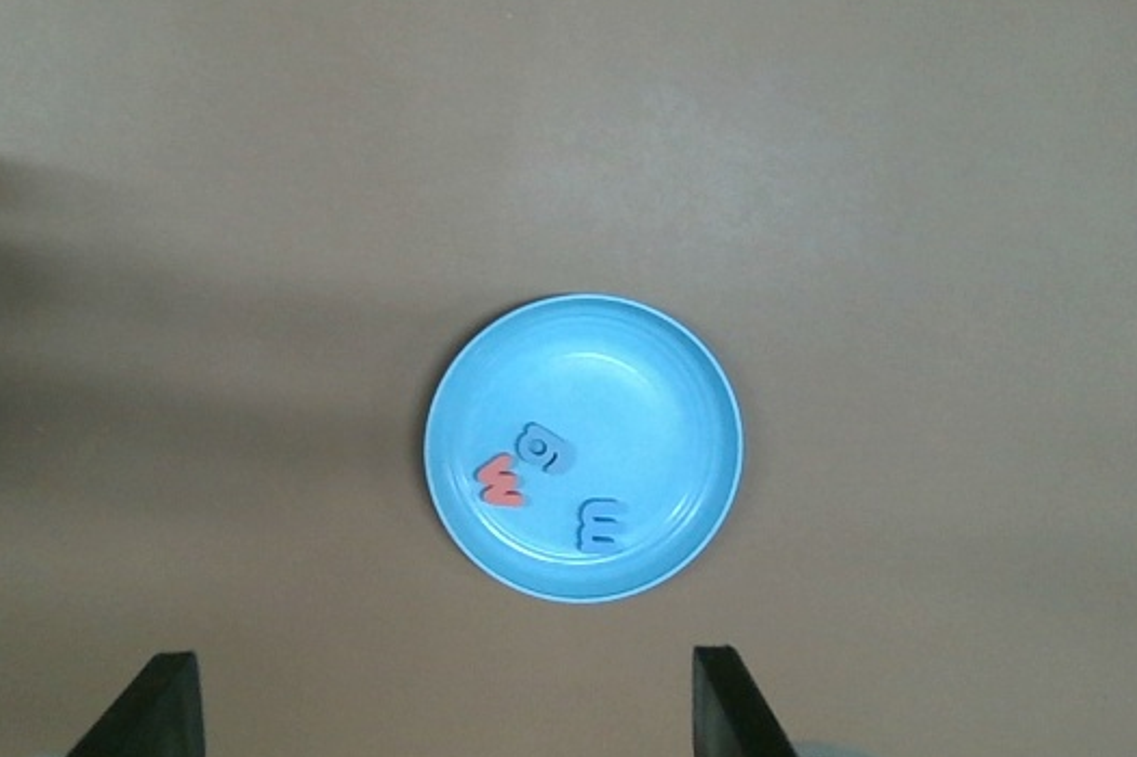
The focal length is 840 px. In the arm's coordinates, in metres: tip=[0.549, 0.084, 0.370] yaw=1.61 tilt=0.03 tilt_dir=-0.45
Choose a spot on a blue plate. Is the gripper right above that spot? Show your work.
Blue plate: pixel (582, 448)
Spot straight below the gripper: (487, 370)
Gap right in the picture ≈ 0.060 m
Gap up in the picture ≈ -0.053 m
Picture right, in the arm's axes = (cos(yaw), sin(yaw)) = (cos(1.61), sin(1.61)) = (-0.039, 0.999)
Picture up, in the arm's axes = (-sin(yaw), cos(yaw)) = (-0.999, -0.039)
Move = gap right × picture right + gap up × picture up = 0.060 × (-0.039, 0.999) + (-0.053) × (-0.999, -0.039) = (0.051, 0.062) m
Goal = tip + move = (0.549, 0.084) + (0.051, 0.062) = (0.600, 0.146) m
Distance to move = √(0.051² + 0.062²) = 0.080 m
Lined up (within 0.02 m)? 0.080 ≥ 0.02, so no
